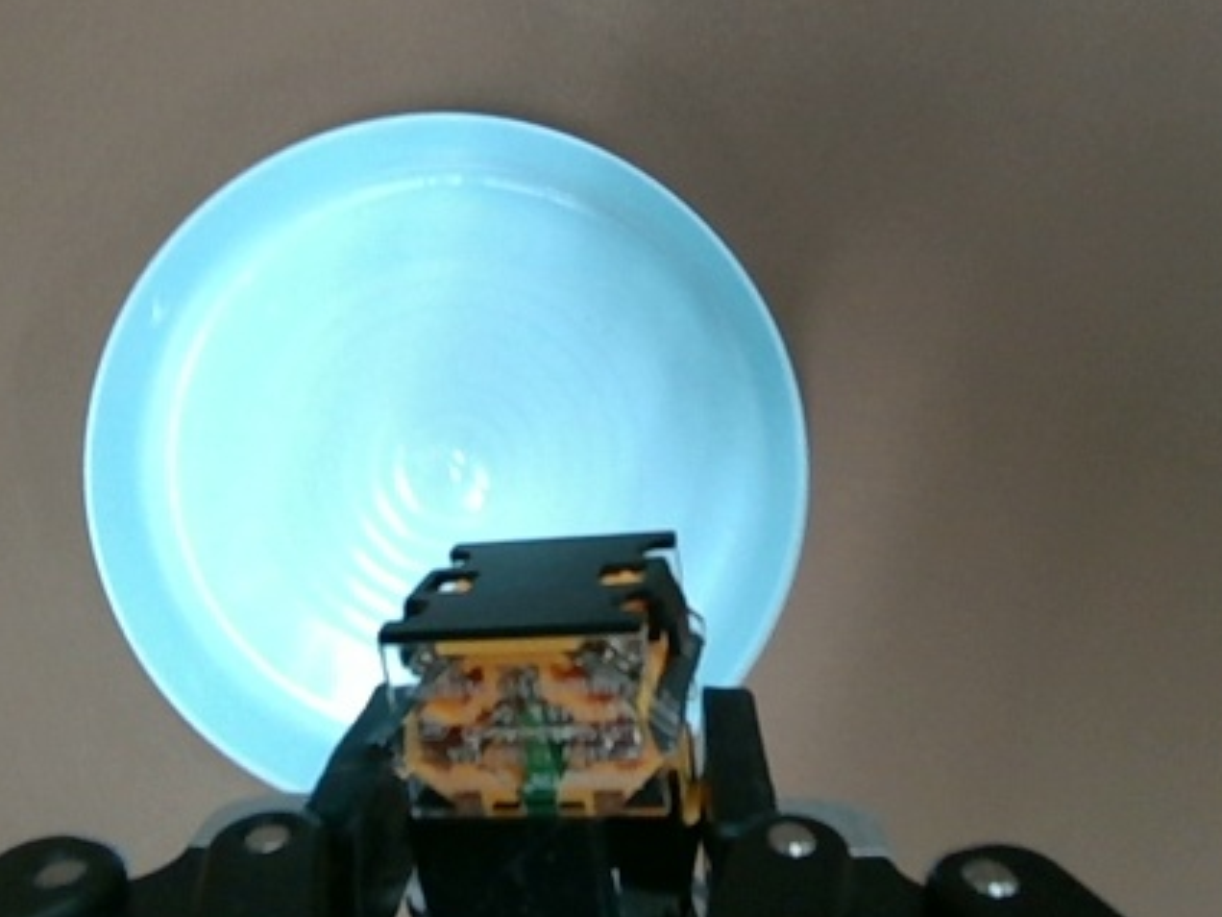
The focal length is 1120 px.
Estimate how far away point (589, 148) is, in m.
0.290
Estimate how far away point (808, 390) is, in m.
0.312
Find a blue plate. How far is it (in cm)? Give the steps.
Pixel: (430, 335)
Edges: (89, 516), (783, 344)
Size in pixels = √((783 - 89)² + (516 - 344)²) = 715 px
True size ≈ 18.5 cm
Depth = focal length × true size / size in pixels = 1120 × 18.5 / 715 = 29.0 cm
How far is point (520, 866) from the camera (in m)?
0.126
